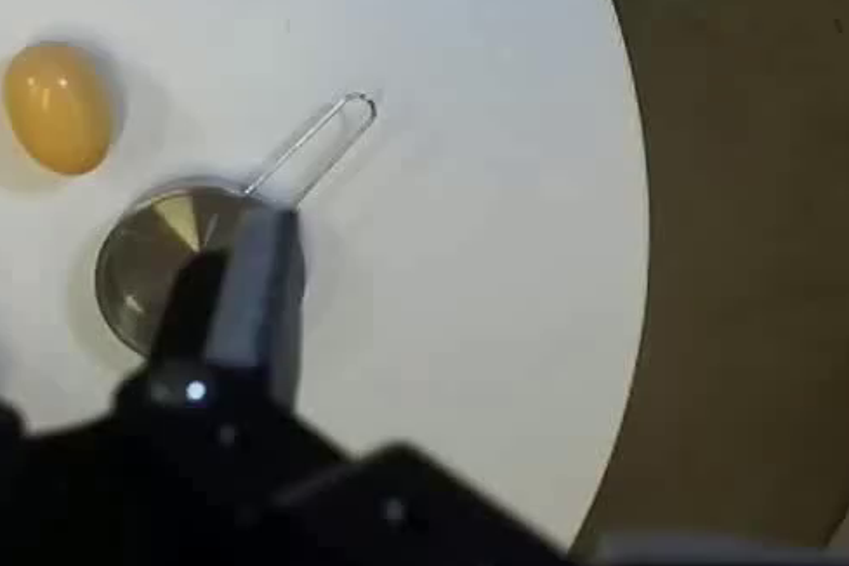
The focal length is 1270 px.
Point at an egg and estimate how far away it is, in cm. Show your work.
Pixel: (49, 84)
Endpoints: (37, 44), (80, 173)
Size in pixels = sqrt((80 - 37)^2 + (173 - 44)^2) = 136 px
Real size ≈ 5.9 cm
Depth = focal length * real size / size in pixels = 1270 * 5.9 / 136 = 55.1 cm
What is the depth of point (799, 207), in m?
1.403
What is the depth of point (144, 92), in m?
0.586
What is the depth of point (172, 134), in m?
0.596
